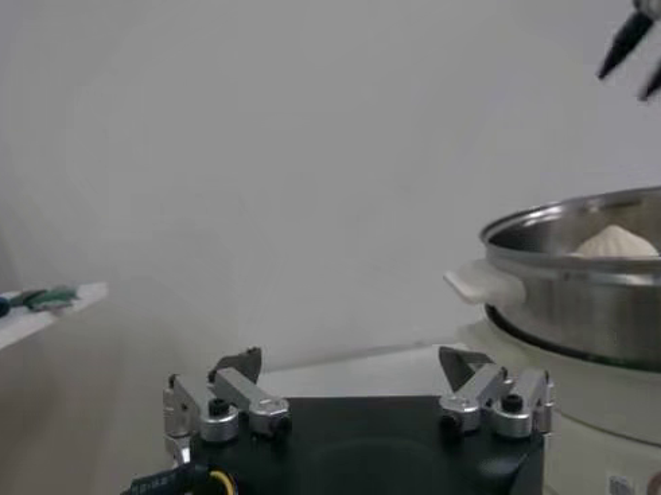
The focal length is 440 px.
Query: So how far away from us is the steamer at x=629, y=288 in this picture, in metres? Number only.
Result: 0.263
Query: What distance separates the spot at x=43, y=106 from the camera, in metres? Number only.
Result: 0.677
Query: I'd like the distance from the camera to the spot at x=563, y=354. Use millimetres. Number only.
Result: 304
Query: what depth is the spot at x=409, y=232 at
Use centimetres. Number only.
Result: 68.3
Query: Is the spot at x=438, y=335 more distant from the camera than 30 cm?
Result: Yes
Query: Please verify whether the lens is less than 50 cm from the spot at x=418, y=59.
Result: No
